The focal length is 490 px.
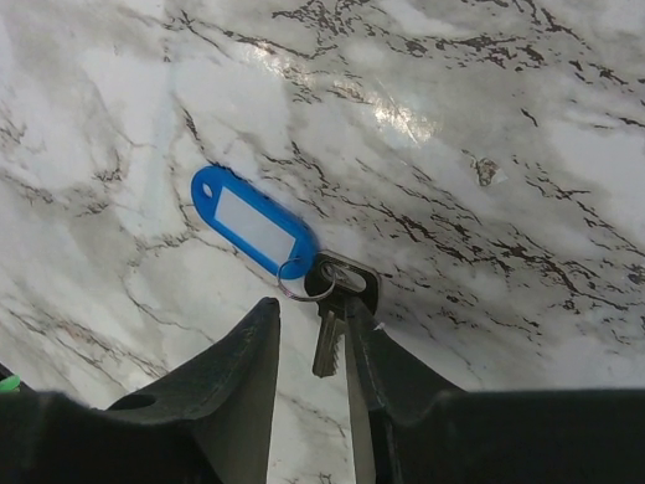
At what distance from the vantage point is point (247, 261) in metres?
0.169

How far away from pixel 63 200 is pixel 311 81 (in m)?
0.135

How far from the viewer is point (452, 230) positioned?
4.98 inches

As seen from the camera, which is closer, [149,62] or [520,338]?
[520,338]

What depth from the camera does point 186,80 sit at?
0.484 ft

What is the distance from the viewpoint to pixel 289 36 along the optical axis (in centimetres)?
12.5

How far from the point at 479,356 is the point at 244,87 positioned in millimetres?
102

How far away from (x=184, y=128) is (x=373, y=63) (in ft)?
0.226

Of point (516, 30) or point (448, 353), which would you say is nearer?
point (516, 30)

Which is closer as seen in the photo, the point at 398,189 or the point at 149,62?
the point at 398,189

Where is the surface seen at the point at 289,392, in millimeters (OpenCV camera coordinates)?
(-13, 58, 189)

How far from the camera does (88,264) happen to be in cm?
21.9

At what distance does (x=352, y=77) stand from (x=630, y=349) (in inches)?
3.77

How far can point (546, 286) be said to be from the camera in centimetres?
12.1

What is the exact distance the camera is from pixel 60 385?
29.3 centimetres

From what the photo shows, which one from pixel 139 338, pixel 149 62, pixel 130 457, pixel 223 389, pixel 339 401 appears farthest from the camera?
pixel 139 338

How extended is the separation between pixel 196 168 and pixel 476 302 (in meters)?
0.097

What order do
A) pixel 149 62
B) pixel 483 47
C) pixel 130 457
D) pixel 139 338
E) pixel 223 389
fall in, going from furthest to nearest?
pixel 139 338
pixel 149 62
pixel 483 47
pixel 223 389
pixel 130 457

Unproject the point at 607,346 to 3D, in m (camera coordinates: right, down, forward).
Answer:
(0.071, 0.026, 0.120)

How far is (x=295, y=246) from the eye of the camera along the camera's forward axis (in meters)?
0.151

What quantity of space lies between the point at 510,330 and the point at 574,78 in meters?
0.066

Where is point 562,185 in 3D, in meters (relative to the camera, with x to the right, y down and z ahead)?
(0.054, -0.013, 0.109)

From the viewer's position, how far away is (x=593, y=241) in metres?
0.111
